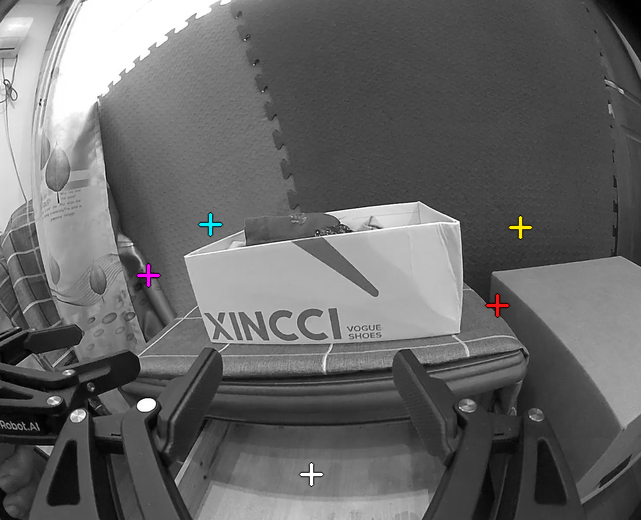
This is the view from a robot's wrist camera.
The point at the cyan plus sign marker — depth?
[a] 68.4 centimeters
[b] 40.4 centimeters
a
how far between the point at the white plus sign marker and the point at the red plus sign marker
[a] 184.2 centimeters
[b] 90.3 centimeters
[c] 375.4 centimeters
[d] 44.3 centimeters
d
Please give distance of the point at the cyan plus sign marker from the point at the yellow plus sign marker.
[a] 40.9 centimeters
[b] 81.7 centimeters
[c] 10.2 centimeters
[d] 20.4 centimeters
b
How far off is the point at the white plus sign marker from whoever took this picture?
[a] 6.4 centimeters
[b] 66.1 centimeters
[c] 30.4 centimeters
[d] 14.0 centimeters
c
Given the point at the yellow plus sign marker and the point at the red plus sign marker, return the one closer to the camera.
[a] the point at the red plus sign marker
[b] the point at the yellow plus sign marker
a
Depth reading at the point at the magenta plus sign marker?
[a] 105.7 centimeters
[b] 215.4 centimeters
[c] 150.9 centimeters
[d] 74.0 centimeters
d
